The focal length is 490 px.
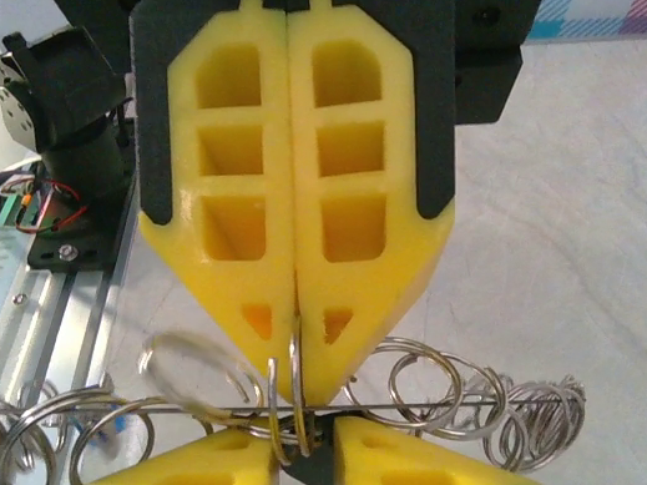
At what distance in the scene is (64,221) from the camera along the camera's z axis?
398mm

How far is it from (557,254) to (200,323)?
0.283 meters

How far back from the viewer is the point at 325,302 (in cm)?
7.5

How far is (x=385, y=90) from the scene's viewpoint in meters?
0.075

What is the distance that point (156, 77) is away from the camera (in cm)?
7.7

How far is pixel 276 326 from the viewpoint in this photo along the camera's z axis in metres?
0.076

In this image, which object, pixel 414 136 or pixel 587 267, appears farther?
pixel 587 267

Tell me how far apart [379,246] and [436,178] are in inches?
0.60

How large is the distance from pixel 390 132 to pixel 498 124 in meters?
0.480

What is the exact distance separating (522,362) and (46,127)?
14.63 inches

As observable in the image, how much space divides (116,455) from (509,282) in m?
0.298

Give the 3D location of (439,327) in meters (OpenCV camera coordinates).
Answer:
(0.082, 0.060, 0.349)

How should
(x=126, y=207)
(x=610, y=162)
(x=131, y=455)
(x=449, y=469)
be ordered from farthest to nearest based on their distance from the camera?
(x=610, y=162) > (x=126, y=207) > (x=131, y=455) > (x=449, y=469)

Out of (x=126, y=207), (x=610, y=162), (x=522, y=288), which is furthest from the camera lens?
(x=610, y=162)

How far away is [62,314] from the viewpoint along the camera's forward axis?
35.3 cm

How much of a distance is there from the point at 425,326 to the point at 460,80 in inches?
9.92

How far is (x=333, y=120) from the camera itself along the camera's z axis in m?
0.075

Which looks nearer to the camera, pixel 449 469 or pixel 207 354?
pixel 449 469

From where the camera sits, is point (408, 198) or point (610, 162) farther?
point (610, 162)

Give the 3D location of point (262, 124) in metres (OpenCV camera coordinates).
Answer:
(-0.009, -0.018, 0.076)

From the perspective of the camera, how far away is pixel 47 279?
1.225 feet

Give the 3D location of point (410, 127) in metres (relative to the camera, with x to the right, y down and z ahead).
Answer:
(0.013, -0.017, 0.075)

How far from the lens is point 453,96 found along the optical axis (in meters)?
0.075
